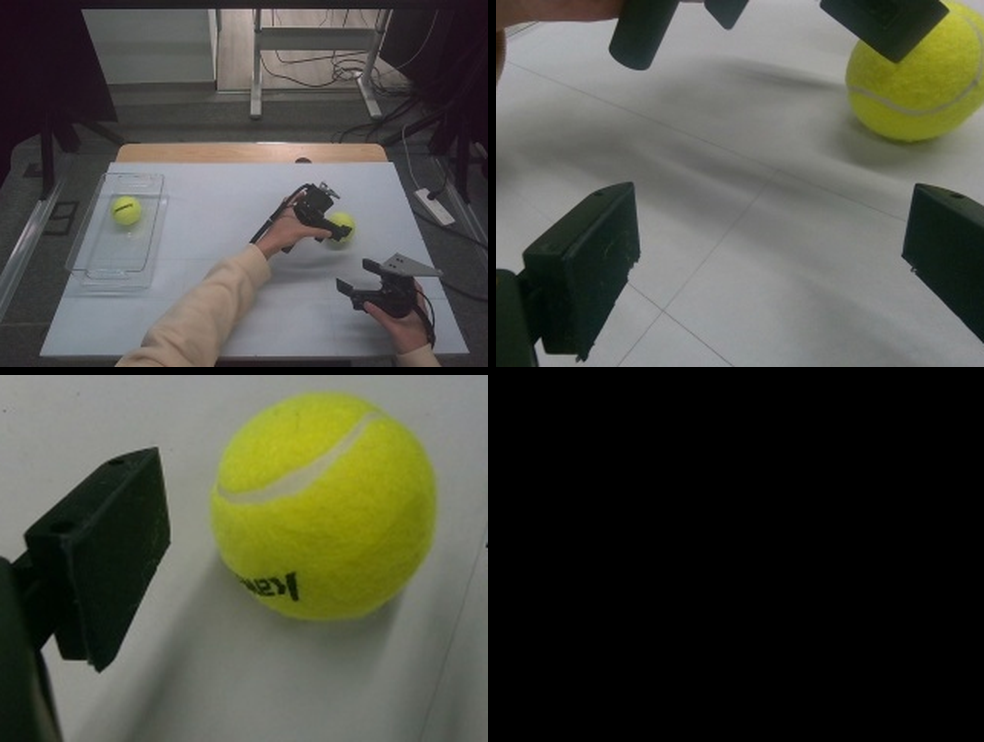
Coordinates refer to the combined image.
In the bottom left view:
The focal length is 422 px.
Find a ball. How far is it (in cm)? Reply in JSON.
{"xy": [324, 506], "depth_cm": 9.7}
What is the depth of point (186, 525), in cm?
15.3
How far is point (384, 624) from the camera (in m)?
0.151
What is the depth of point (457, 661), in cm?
15.0
